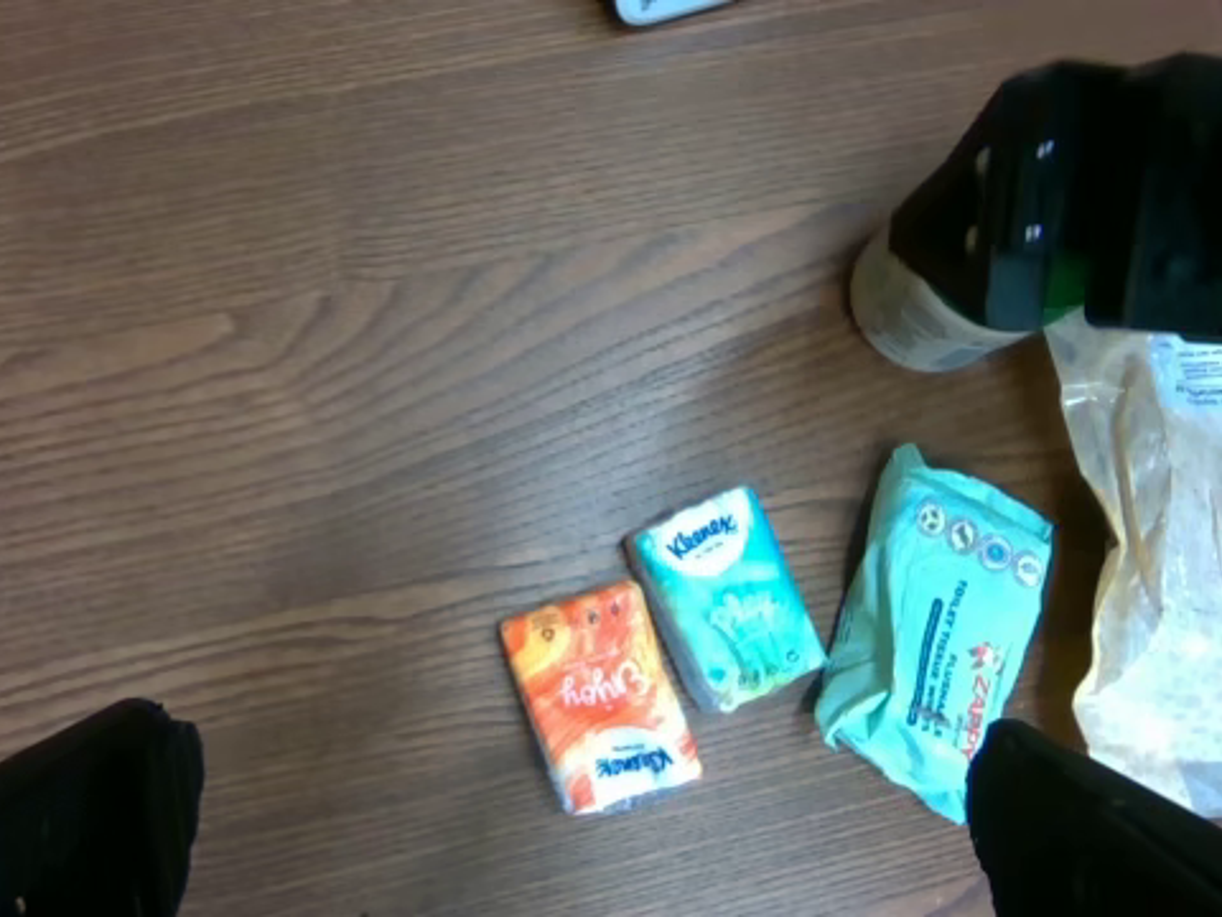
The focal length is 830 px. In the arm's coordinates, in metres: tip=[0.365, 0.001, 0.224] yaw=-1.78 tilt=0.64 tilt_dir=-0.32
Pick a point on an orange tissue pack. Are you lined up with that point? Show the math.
Orange tissue pack: pixel (584, 650)
Spot straight below the gripper: (529, 655)
Offset right in the image ≈ 0.019 m
Offset up in the image ≈ 0.001 m
Image right, in the arm's axes = (cos(yaw), sin(yaw)) = (cos(-1.78), sin(-1.78)) = (-0.208, -0.978)
Image up, in the arm's axes = (-sin(yaw), cos(yaw)) = (0.978, -0.208)
Move = offset right × image right + offset up × image up = 0.019 × (-0.208, -0.978) + 0.001 × (0.978, -0.208) = (-0.003, -0.019) m
Target = tip + move = (0.365, 0.001) + (-0.003, -0.019) = (0.362, -0.018) m
Length of the move = √((-0.003)² + (-0.019)²) = 0.019 m
Lined up (within 0.02 m)? 0.019 < 0.02, so yes
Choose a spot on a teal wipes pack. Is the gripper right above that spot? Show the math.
Teal wipes pack: pixel (940, 610)
Spot straight below the gripper: (529, 655)
Offset right in the image ≈ 0.156 m
Offset up in the image ≈ 0.016 m
Image right, in the arm's axes = (cos(yaw), sin(yaw)) = (cos(-1.78), sin(-1.78)) = (-0.208, -0.978)
Image up, in the arm's axes = (-sin(yaw), cos(yaw)) = (0.978, -0.208)
Move = offset right × image right + offset up × image up = 0.156 × (-0.208, -0.978) + 0.016 × (0.978, -0.208) = (-0.017, -0.156) m
Target = tip + move = (0.365, 0.001) + (-0.017, -0.156) = (0.348, -0.155) m
Length of the move = √((-0.017)² + (-0.156)²) = 0.157 m
Lined up (within 0.02 m)? 0.157 ≥ 0.02, so no
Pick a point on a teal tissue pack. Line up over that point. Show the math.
Teal tissue pack: pixel (709, 559)
Spot straight below the gripper: (529, 655)
Offset right in the image ≈ 0.064 m
Offset up in the image ≈ 0.034 m
Image right, in the arm's axes = (cos(yaw), sin(yaw)) = (cos(-1.78), sin(-1.78)) = (-0.208, -0.978)
Image up, in the arm's axes = (-sin(yaw), cos(yaw)) = (0.978, -0.208)
Move = offset right × image right + offset up × image up = 0.064 × (-0.208, -0.978) + 0.034 × (0.978, -0.208) = (0.020, -0.070) m
Target = tip + move = (0.365, 0.001) + (0.020, -0.070) = (0.385, -0.069) m
Length of the move = √(0.020² + (-0.070)²) = 0.073 m
Already lined up (within 0.02 m)? 0.073 ≥ 0.02, so no
